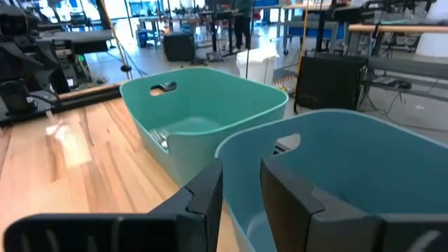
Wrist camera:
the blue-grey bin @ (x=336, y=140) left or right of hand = right
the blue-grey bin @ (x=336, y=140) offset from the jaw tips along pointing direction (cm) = 15.7
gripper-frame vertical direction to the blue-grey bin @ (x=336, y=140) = down
